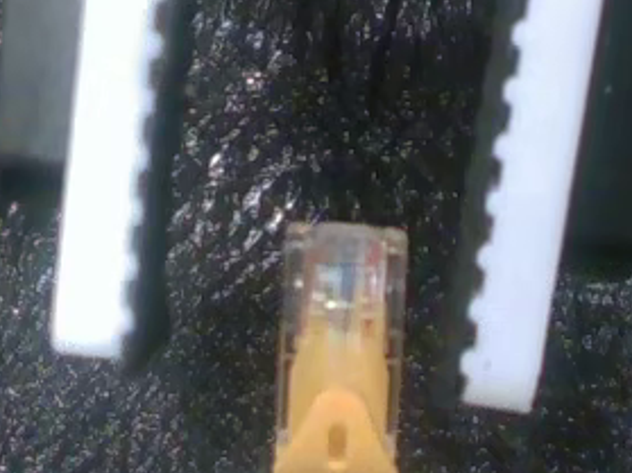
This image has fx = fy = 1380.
point (327, 89) depth: 422 millimetres.
point (297, 39) depth: 424 millimetres.
point (402, 12) depth: 419 millimetres.
point (596, 442) depth: 400 millimetres.
point (116, 462) depth: 422 millimetres.
point (325, 107) depth: 421 millimetres.
line length point (327, 89) to point (596, 442): 133 millimetres.
measured depth of point (431, 155): 415 millimetres.
